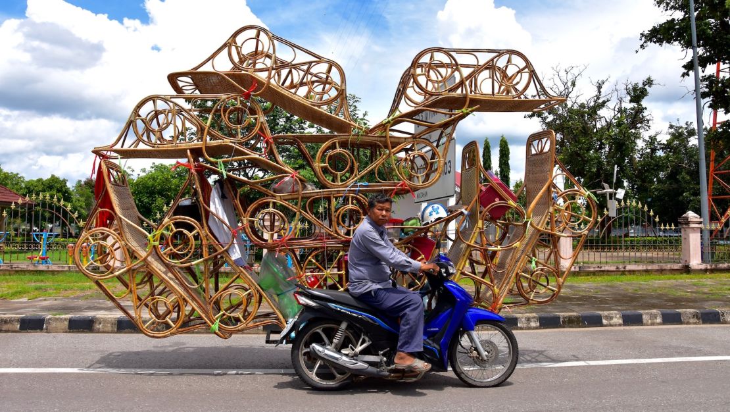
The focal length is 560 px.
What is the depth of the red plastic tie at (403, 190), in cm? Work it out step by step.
Opposite edges: (389, 195), (414, 193)
Real span: about 22.1 cm
Span in pixels = sqrt((414 - 389)^2 + (195 - 193)^2) = 25 px
Distance = focal length * real span / span in pixels = 560 * 22.1 / 25 = 495.0 cm
